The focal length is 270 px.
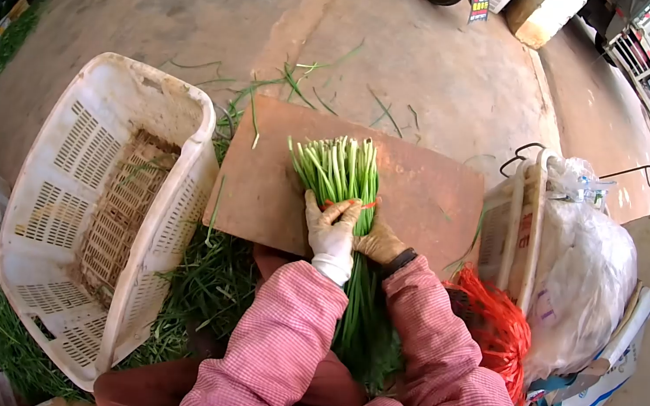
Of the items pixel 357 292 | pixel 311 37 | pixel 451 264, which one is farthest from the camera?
pixel 311 37

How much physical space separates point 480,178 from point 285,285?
0.544m

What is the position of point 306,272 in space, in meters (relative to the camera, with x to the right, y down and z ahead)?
(-0.023, 0.086, 0.324)

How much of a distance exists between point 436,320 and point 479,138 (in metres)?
0.985

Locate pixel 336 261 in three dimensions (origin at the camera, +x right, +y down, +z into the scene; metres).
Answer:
(0.015, 0.074, 0.333)

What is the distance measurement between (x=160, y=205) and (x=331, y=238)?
294mm

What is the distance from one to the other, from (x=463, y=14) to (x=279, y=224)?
1803 mm

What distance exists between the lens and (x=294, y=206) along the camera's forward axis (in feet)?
1.647

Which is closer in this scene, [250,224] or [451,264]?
[250,224]

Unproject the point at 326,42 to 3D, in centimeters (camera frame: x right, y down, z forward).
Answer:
(-0.2, -68.7, 100.3)

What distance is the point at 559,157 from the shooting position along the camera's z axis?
19.46 inches

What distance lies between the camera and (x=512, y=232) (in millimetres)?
519

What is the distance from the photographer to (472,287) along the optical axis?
47.1cm

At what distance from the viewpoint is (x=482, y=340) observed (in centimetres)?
43.1

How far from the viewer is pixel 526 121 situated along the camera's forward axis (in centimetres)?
112.1

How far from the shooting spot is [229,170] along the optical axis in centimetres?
49.6

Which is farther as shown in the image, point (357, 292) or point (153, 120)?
point (153, 120)

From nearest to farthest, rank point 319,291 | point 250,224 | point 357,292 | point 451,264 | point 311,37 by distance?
point 319,291, point 357,292, point 250,224, point 451,264, point 311,37

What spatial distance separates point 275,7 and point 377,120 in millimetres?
766

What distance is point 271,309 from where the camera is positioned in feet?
1.006

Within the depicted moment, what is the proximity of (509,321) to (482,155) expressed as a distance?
2.695ft

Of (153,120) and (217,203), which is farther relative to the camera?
(153,120)

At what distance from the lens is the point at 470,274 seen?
50.4cm
